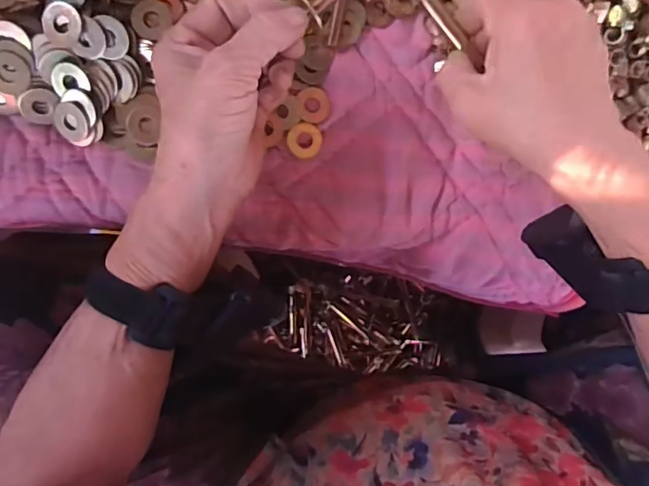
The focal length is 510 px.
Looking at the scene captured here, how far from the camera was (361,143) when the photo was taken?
0.356m

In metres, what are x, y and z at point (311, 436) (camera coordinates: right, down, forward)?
(-0.010, 0.148, 0.390)

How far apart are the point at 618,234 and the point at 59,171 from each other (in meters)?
0.333

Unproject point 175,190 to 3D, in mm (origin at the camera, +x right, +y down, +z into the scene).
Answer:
(-76, -27, 263)

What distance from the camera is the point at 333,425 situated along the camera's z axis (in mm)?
397

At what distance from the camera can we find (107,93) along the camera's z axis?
323 millimetres

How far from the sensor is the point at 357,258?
448 millimetres

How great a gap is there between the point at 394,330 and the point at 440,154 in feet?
1.437

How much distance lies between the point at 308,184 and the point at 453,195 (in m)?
0.104

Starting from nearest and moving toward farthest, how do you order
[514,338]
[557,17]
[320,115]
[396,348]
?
[557,17] < [320,115] < [514,338] < [396,348]

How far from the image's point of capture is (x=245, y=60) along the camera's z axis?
0.254 meters

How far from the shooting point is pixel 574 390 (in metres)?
0.480

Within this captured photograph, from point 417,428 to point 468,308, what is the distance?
1.269 feet

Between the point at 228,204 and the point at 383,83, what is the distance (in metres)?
0.154

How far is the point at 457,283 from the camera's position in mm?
417

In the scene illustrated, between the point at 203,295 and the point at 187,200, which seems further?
the point at 203,295

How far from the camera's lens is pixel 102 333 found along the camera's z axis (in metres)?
0.274

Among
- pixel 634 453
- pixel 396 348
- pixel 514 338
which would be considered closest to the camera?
pixel 634 453

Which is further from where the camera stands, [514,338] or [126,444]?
[514,338]

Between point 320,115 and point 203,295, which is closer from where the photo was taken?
point 203,295

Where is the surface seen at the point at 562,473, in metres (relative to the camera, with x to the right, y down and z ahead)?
(0.158, 0.153, 0.336)

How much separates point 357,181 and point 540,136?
0.421 feet

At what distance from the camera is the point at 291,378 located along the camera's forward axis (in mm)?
442
